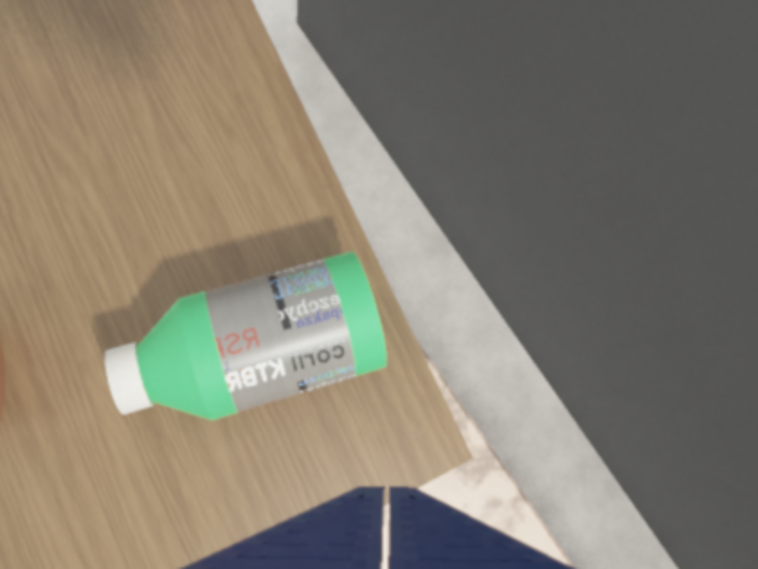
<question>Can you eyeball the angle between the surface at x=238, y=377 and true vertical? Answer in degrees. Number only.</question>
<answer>60</answer>
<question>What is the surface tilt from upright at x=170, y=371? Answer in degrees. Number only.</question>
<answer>54</answer>
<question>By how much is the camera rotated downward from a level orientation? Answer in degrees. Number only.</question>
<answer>80</answer>
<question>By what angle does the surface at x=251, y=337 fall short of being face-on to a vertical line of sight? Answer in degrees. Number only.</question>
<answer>1</answer>
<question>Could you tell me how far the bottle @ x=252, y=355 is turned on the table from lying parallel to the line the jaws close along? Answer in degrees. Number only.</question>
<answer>18</answer>
